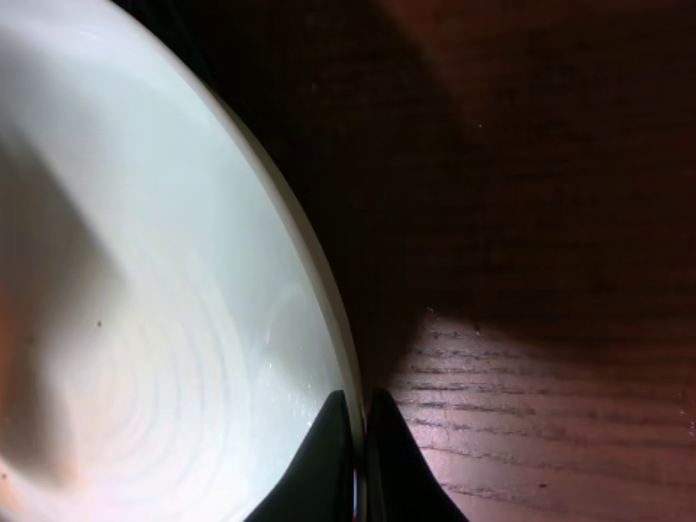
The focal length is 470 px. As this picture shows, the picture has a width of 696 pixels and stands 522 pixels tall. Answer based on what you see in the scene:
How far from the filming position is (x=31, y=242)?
121 mm

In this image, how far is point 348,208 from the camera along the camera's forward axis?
10.4 centimetres

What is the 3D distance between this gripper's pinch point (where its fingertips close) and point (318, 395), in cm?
1.0

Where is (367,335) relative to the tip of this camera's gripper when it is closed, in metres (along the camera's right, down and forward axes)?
(0.003, -0.017, 0.012)

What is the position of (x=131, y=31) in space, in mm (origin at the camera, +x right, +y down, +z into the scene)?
(-46, -49, 99)

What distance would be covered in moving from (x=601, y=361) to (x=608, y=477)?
0.026 m

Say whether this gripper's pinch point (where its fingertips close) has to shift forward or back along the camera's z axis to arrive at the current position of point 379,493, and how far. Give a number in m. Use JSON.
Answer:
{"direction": "back", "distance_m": 0.036}

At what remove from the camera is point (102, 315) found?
11.7cm

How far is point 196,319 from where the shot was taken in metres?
0.107

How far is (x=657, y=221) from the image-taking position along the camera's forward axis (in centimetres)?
8.7

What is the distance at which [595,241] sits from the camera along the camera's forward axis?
91 mm

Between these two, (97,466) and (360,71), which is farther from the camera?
(97,466)

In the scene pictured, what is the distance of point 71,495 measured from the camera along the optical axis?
0.433 ft

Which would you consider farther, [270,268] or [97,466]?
[97,466]

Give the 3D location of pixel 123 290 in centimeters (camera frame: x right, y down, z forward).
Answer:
(-5.3, 0.7, 11.3)

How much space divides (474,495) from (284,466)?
0.045 m

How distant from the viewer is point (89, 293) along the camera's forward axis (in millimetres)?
117

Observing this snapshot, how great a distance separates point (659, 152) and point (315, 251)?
68mm

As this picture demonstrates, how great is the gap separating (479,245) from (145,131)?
7.5 centimetres

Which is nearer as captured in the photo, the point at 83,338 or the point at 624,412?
the point at 624,412

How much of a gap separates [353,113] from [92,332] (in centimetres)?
8.5

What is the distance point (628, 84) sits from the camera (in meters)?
0.085

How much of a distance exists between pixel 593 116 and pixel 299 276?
0.211 feet

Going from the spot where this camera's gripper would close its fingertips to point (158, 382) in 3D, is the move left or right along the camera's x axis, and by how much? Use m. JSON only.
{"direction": "left", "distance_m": 0.047}

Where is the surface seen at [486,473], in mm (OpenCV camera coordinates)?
(32, 48, 106)
